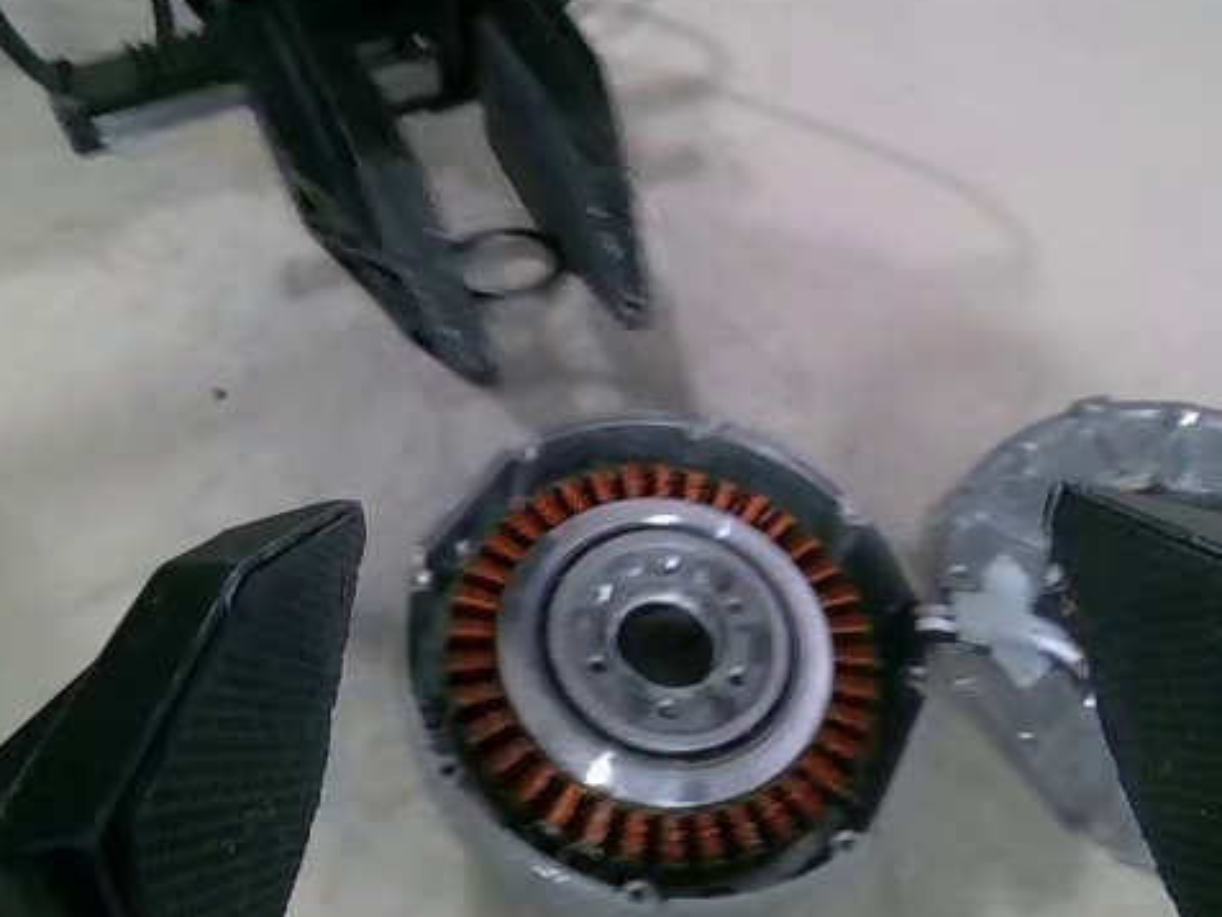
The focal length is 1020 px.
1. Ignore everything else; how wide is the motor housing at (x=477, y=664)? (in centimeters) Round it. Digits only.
9
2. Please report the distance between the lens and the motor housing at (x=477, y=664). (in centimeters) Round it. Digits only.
17
